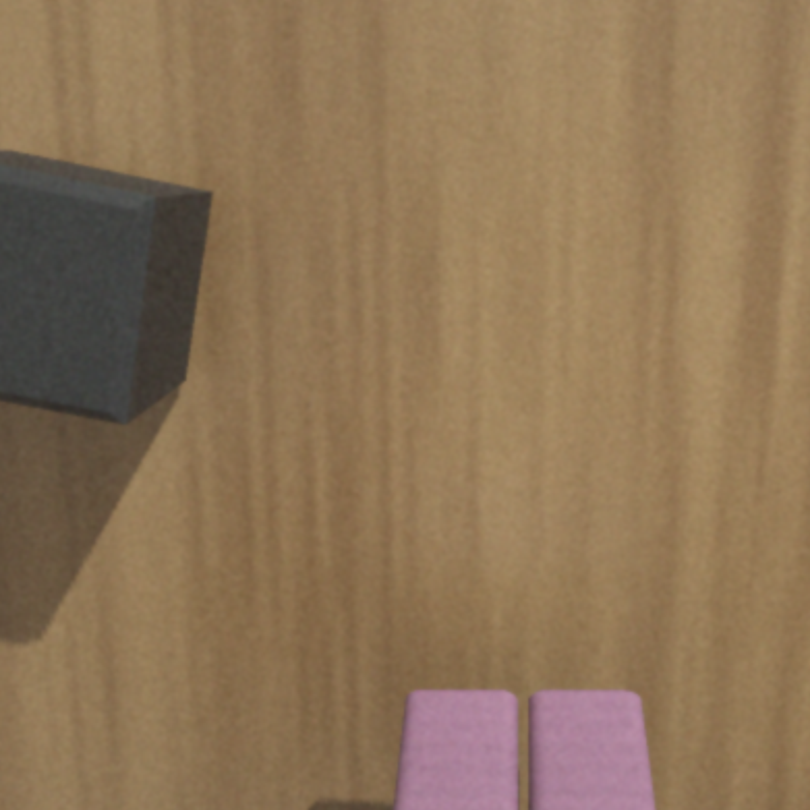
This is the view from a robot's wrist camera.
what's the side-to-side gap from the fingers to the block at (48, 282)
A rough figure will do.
Left 4 cm
